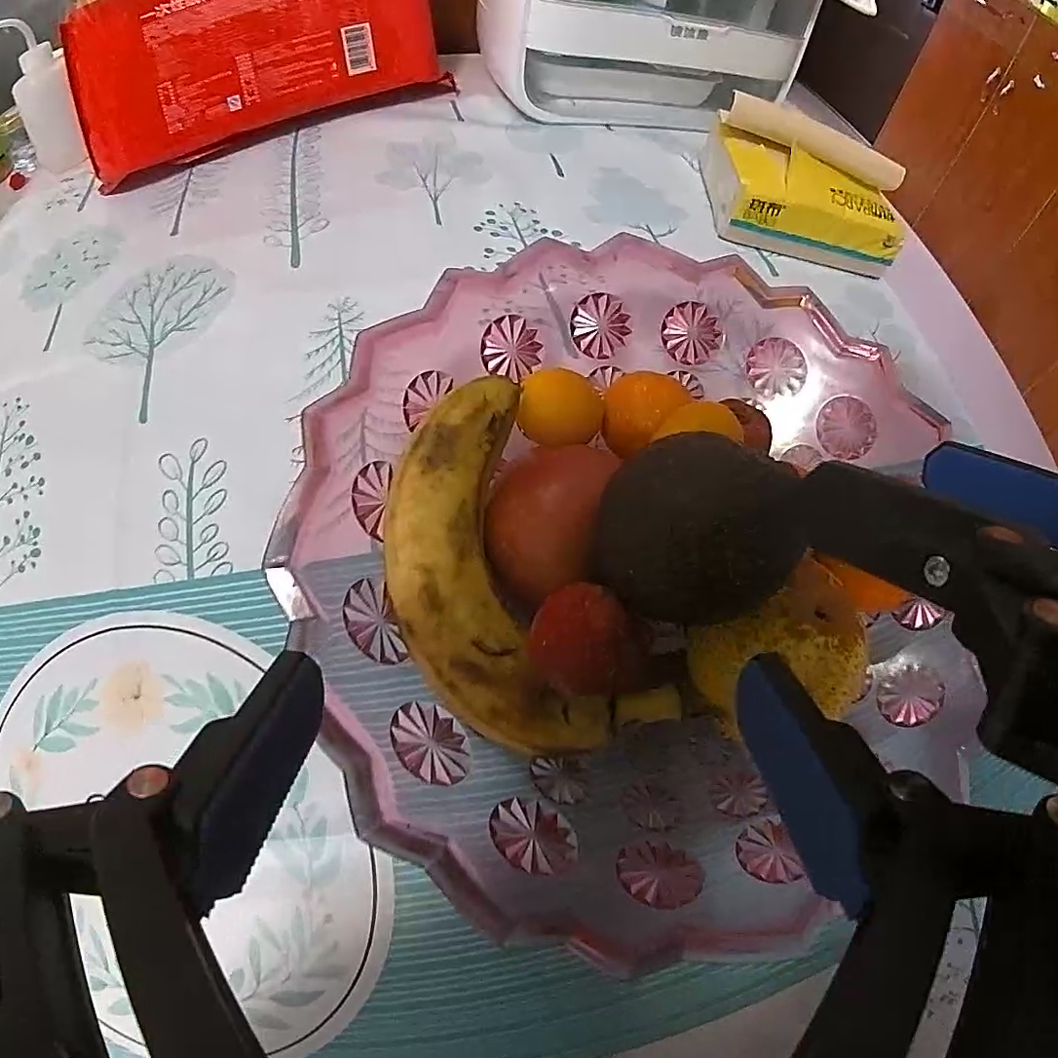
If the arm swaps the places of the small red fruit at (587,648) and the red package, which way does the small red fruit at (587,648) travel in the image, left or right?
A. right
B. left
B
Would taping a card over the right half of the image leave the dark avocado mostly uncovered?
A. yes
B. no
B
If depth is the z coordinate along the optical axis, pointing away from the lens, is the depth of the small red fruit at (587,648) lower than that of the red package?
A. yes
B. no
A
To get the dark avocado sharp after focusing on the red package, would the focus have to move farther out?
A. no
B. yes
A
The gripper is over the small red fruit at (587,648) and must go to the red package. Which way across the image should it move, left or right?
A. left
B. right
A
